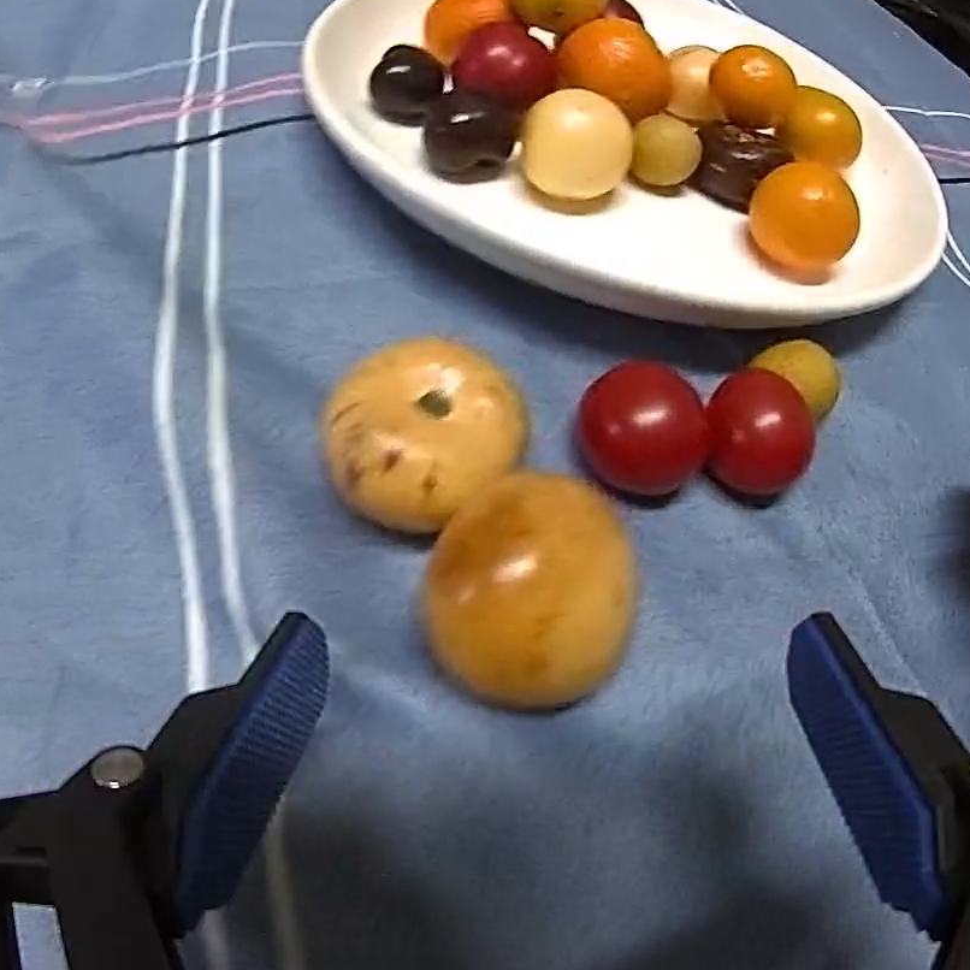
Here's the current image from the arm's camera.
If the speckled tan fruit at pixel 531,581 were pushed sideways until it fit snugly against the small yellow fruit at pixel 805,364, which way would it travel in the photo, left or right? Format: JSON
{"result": "right"}
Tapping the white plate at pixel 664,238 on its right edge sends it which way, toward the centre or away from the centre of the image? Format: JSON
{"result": "toward the centre"}
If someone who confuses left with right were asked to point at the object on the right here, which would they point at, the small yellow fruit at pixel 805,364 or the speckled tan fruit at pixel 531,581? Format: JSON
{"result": "the speckled tan fruit"}
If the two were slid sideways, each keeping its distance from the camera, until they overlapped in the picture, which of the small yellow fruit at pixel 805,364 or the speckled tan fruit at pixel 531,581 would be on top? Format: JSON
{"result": "the speckled tan fruit"}
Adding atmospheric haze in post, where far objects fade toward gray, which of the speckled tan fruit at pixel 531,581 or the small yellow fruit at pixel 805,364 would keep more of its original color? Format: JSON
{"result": "the speckled tan fruit"}
